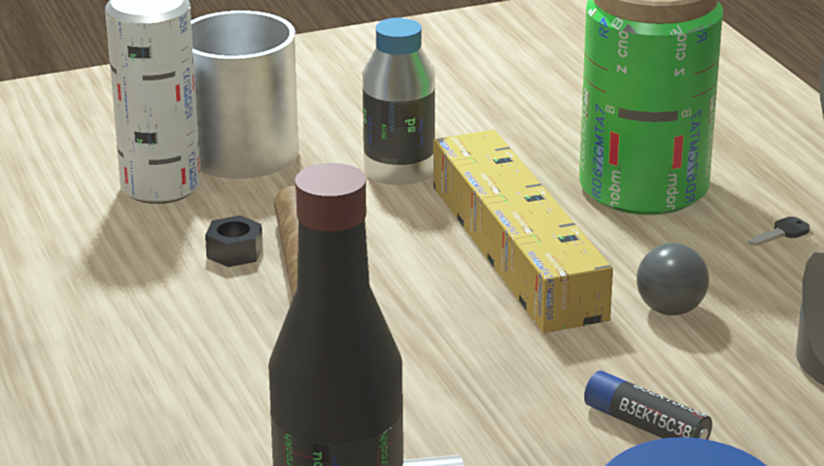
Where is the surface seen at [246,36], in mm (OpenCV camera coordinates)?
(-113, -134, 1387)

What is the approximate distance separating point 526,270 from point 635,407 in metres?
0.137

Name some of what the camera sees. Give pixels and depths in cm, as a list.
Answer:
- box (523, 231): 121.6 cm
- ball (672, 279): 117.7 cm

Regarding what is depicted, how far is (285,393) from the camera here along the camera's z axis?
2.919 ft

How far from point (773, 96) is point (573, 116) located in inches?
5.91

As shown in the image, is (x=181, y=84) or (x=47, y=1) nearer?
(x=181, y=84)

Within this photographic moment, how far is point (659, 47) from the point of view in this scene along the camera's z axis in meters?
1.246

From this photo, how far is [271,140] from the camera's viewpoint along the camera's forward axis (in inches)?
53.20

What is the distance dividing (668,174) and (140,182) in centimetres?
33.9

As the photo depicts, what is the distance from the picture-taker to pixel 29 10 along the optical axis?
368.0 centimetres

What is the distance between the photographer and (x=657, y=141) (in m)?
1.278

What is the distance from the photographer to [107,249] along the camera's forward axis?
4.180 ft

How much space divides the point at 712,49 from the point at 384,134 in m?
0.221

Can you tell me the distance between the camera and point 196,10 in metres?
3.677

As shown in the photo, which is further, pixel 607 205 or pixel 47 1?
pixel 47 1

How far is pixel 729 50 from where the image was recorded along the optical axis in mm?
1534

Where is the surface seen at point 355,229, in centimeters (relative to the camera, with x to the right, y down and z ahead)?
(-2.4, -0.1, 86.2)
